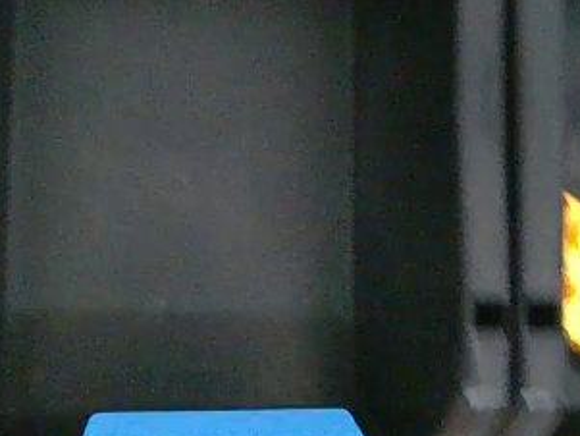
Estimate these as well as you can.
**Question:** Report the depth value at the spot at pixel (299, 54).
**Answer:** 22.3 centimetres

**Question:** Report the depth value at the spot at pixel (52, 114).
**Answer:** 20.9 centimetres

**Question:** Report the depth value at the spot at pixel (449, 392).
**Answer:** 15.1 centimetres

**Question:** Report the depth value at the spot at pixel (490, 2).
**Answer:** 15.2 centimetres

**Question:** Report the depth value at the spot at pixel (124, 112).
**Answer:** 21.3 centimetres

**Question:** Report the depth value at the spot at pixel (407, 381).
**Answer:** 17.5 centimetres

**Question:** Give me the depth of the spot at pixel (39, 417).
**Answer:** 20.1 centimetres

